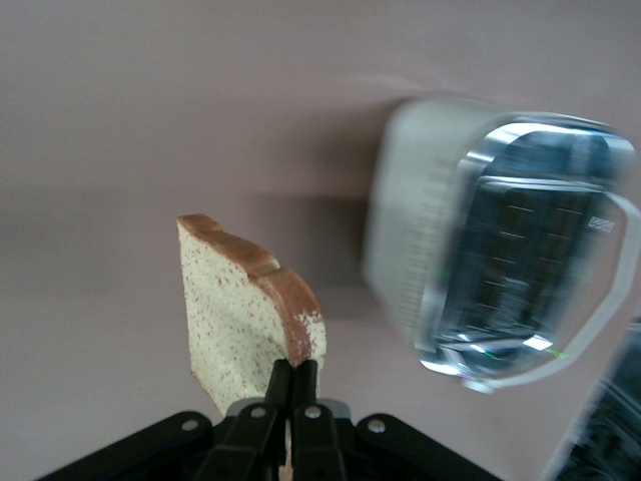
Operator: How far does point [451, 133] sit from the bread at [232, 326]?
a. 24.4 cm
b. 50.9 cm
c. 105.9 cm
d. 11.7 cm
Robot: a
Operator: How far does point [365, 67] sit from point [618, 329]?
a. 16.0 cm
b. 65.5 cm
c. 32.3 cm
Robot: b
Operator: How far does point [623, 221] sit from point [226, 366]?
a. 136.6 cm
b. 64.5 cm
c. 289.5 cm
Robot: b
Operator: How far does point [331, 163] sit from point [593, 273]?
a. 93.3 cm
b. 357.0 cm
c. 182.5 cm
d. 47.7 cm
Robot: d
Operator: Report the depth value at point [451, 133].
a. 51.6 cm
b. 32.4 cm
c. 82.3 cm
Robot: b
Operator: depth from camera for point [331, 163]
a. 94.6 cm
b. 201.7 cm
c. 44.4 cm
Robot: c
